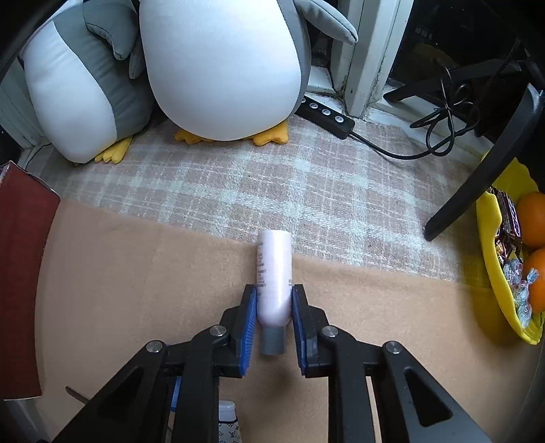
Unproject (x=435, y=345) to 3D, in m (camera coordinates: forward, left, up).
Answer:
(0.104, -0.119, -0.080)

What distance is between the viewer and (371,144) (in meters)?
0.157

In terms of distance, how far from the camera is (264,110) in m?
0.125

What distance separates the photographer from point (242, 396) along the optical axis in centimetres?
10.2

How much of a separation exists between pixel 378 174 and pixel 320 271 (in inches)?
3.71

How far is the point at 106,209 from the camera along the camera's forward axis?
0.489 ft

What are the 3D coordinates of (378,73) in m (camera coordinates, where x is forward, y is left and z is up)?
(0.126, -0.093, 0.144)

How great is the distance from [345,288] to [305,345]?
0.196ft

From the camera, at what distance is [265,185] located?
149 mm

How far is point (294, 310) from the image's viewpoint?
0.098 meters

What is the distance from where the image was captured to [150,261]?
0.432ft

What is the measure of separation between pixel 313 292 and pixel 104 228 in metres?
0.180

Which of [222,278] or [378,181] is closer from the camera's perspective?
[222,278]

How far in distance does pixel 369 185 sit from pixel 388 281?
73 mm

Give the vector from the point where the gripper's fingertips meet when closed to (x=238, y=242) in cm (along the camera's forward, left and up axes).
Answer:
(0.5, 2.4, 3.3)

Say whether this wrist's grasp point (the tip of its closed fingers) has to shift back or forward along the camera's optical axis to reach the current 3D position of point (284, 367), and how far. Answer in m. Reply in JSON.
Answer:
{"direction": "back", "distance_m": 0.021}

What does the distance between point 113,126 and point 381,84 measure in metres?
0.261

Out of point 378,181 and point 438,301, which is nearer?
point 438,301

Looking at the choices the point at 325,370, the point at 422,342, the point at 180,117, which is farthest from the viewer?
the point at 180,117

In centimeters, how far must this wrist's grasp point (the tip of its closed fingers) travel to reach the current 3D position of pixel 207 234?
5.9

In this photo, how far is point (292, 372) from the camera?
0.107 meters

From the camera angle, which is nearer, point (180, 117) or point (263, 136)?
point (180, 117)

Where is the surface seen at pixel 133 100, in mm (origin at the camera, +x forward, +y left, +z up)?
(133, 131, 127)

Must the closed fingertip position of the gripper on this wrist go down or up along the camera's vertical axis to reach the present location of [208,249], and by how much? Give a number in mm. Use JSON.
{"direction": "up", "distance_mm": 28}

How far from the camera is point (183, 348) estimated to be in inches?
2.76

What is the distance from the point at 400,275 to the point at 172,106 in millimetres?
201

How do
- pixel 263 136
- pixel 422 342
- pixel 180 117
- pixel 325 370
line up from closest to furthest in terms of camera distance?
pixel 325 370 < pixel 422 342 < pixel 180 117 < pixel 263 136
